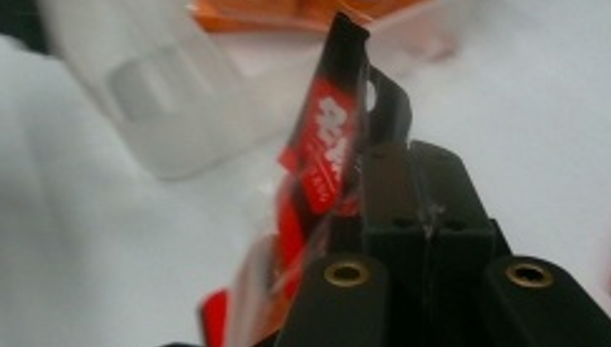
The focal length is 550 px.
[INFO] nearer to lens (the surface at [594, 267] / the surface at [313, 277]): surface at [313, 277]
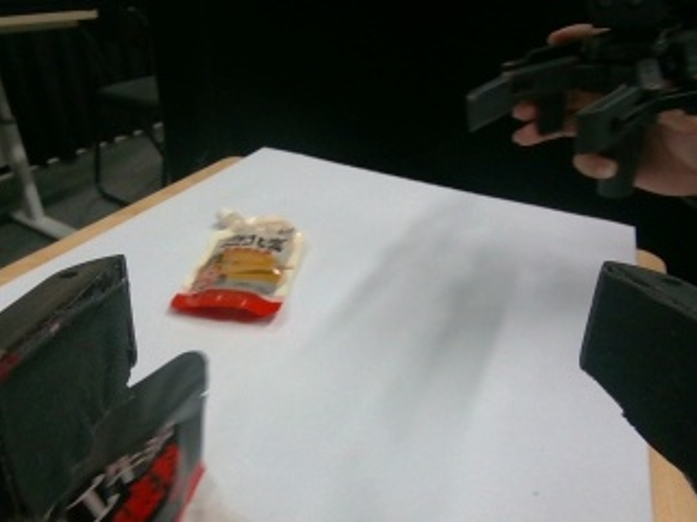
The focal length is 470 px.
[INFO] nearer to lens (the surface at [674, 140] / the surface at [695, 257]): surface at [674, 140]
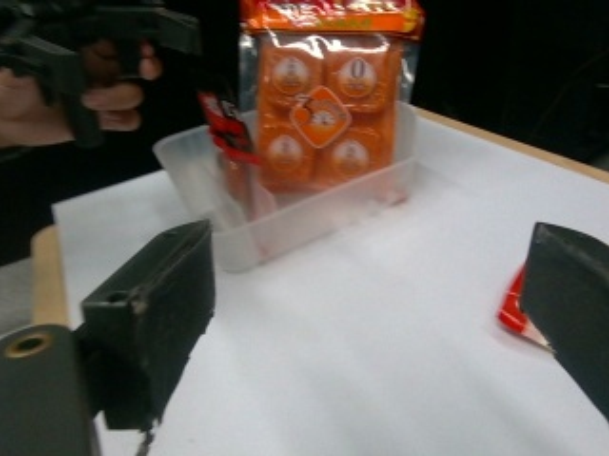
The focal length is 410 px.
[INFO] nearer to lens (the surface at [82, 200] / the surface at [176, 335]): surface at [176, 335]
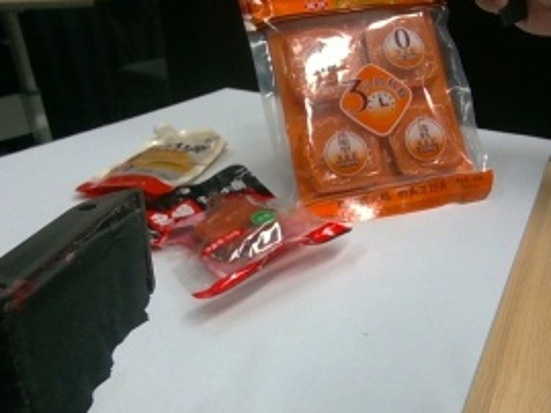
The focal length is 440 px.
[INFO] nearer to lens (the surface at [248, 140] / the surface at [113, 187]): surface at [113, 187]
